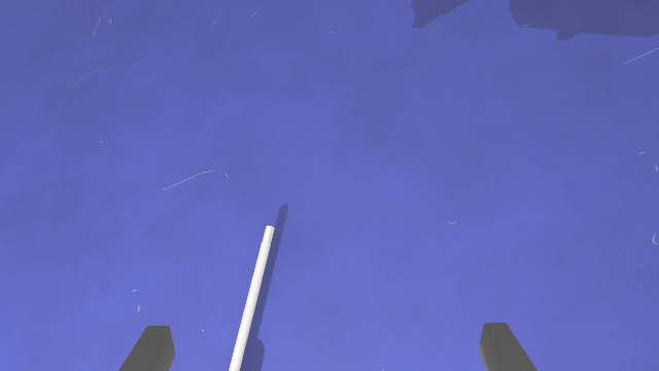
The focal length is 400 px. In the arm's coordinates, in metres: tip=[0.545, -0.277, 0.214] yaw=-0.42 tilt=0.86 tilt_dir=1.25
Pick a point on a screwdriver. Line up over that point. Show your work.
Screwdriver: pixel (251, 300)
Where the gripper would land, going straight down: (354, 350)
Offset right in the picture ≈ -0.055 m
Offset up in the picture ≈ 0.025 m
Picture right, in the arm's axes = (cos(yaw), sin(yaw)) = (cos(-0.42), sin(-0.42)) = (0.913, -0.408)
Picture up, in the arm's axes = (-sin(yaw), cos(yaw)) = (0.408, 0.913)
Move = offset right × picture right + offset up × picture up = -0.055 × (0.913, -0.408) + 0.025 × (0.408, 0.913) = (-0.040, 0.045) m
New position = tip + move = (0.545, -0.277) + (-0.040, 0.045) = (0.505, -0.232) m
Length of the move = √((-0.040)² + 0.045²) = 0.060 m
Lined up already (within 0.02 m)? 0.060 ≥ 0.02, so no
